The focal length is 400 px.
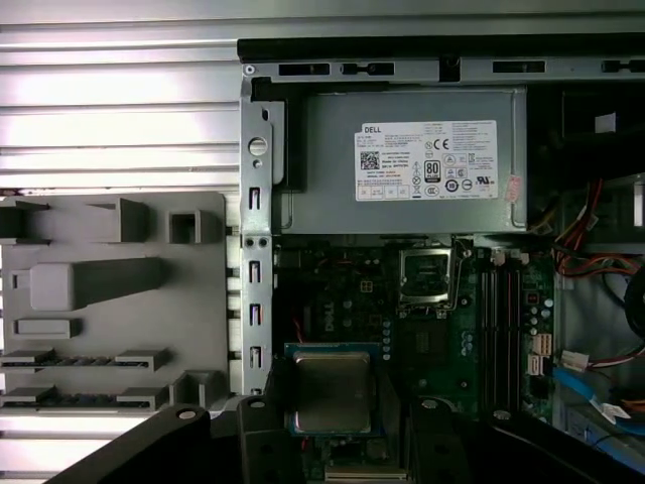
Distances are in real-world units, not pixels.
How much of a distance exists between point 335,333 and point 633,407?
0.25 m

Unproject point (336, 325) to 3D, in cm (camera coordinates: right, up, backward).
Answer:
(1.4, -6.8, -36.3)

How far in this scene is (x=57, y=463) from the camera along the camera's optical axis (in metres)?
0.39

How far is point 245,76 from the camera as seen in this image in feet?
0.69

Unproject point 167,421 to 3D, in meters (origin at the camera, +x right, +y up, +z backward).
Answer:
(-0.037, -0.042, -0.097)

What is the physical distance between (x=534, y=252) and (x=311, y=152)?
0.784 feet

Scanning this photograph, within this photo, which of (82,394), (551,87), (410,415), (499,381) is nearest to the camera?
(410,415)

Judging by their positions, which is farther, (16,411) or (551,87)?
(16,411)

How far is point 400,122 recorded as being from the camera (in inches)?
8.58

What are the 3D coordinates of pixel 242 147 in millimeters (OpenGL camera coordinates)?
(-40, 53, -206)

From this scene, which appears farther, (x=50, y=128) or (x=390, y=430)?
(x=50, y=128)

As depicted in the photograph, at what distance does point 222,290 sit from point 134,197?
124 mm

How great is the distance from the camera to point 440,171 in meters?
0.22

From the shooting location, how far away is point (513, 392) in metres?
0.35

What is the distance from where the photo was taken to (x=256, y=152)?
0.21m

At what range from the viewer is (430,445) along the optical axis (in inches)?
3.56

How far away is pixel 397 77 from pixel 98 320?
34.4 centimetres

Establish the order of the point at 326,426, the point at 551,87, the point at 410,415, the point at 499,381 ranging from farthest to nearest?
1. the point at 499,381
2. the point at 551,87
3. the point at 326,426
4. the point at 410,415

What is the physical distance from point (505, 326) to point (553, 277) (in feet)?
0.21

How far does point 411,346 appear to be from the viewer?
35.8 cm

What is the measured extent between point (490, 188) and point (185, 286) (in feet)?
0.92

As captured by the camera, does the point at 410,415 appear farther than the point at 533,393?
No

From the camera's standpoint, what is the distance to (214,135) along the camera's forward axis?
38.0 cm
